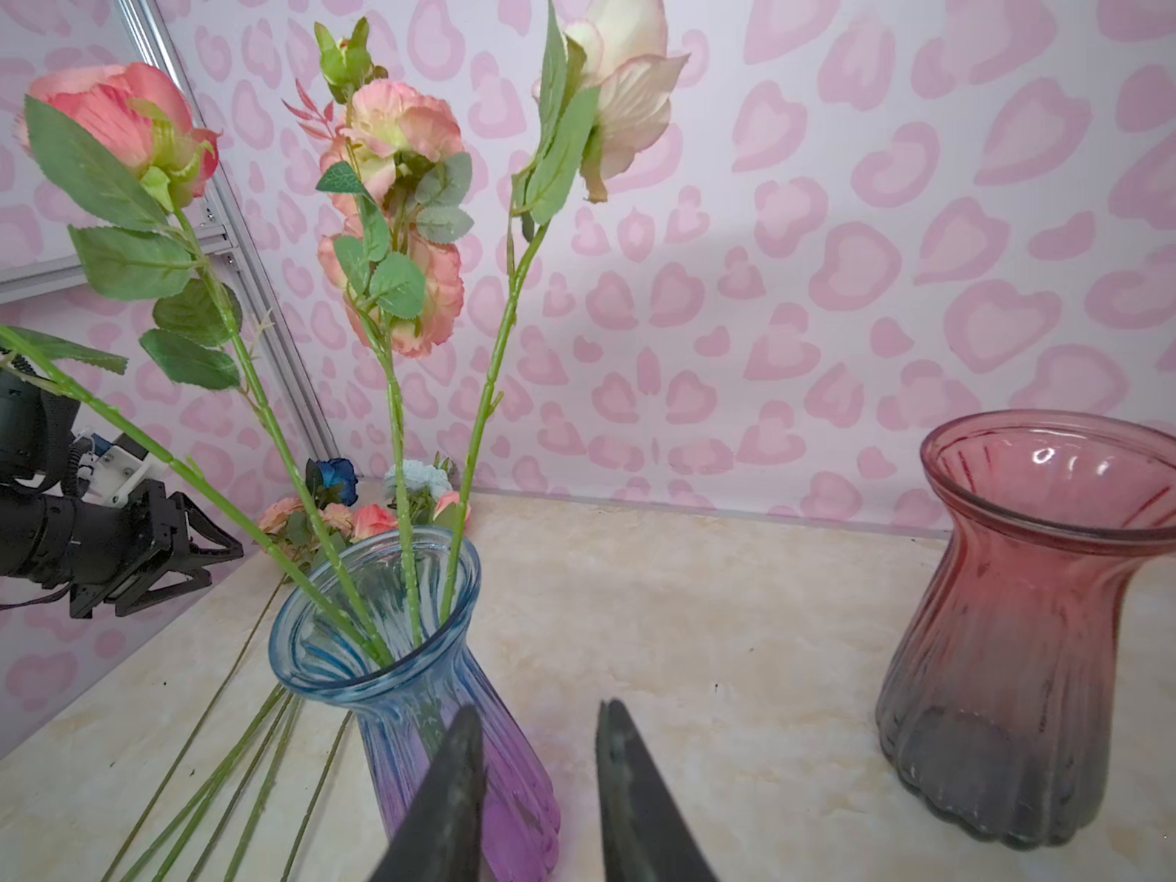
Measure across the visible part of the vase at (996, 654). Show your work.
True span: about 22.2 cm
Opposite edges: (926, 800), (1110, 419)
Span in the image = sqrt((1110 - 926)^2 + (800 - 419)^2) = 423 px
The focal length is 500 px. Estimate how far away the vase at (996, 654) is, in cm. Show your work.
Depth = focal length * true span / span in the image = 500 * 22.2 / 423 = 26.2 cm
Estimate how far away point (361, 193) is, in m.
0.23
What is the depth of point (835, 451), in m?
0.52
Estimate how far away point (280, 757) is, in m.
0.43
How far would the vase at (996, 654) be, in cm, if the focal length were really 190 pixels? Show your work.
Depth = focal length * true span / span in the image = 190 * 22.2 / 423 = 10.0 cm
